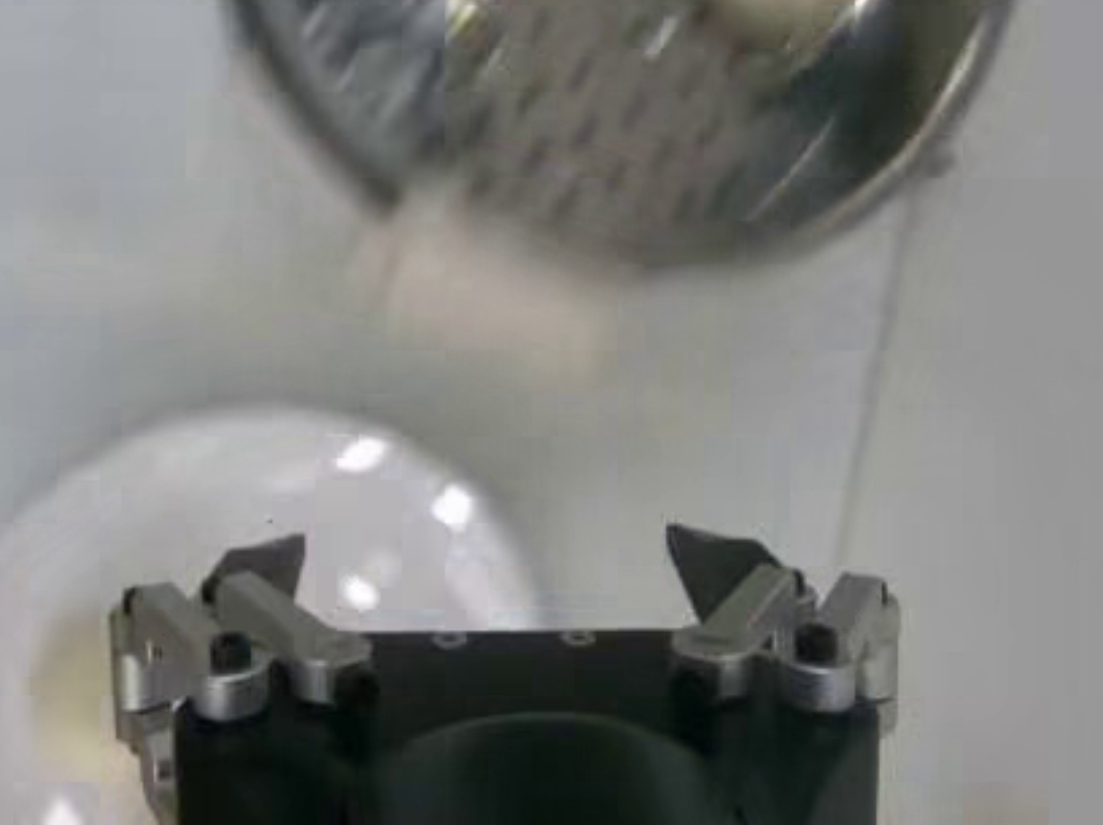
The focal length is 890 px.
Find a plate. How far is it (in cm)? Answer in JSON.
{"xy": [314, 508], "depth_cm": 46.8}
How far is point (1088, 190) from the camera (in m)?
0.612
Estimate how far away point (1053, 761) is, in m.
0.619
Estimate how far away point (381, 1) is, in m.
0.334
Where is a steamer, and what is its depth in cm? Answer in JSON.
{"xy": [624, 33], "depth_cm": 36.3}
